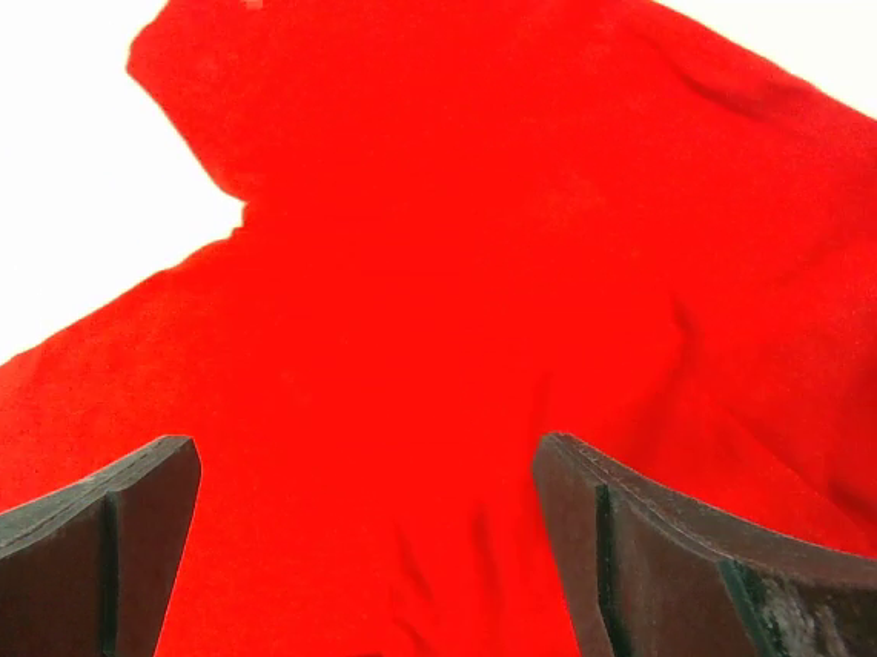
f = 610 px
left/right shift for the red cloth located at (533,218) = 2.7 inches right.
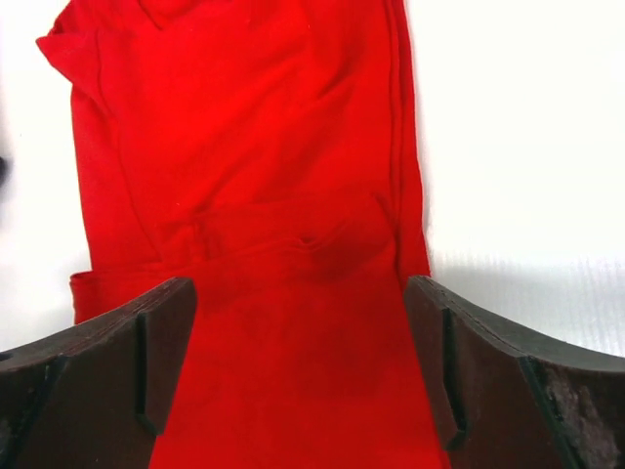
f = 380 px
left/right shift for the red cloth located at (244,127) = 1.4 inches left.
